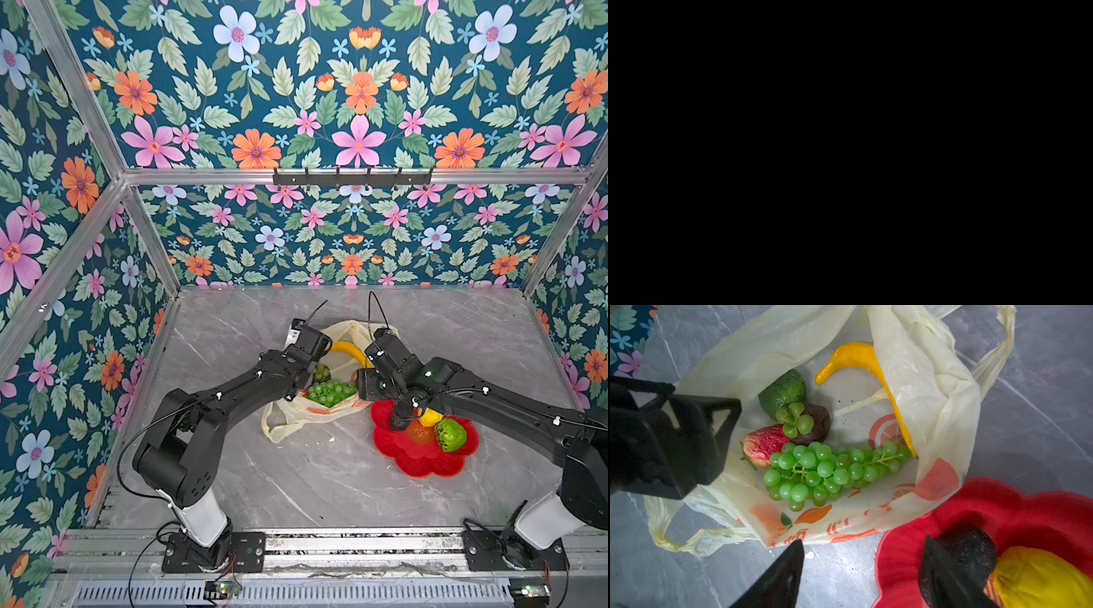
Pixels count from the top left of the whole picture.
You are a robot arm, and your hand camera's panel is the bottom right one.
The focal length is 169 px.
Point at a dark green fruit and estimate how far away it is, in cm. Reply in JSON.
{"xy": [784, 390], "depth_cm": 22.5}
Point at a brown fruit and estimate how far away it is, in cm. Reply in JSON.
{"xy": [819, 425], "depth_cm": 21.7}
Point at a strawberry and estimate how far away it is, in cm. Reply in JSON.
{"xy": [764, 444], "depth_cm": 22.7}
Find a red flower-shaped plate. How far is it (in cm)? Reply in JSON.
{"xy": [1002, 505], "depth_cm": 16.9}
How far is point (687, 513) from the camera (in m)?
0.288
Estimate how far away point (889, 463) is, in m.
0.213
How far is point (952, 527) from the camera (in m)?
0.193
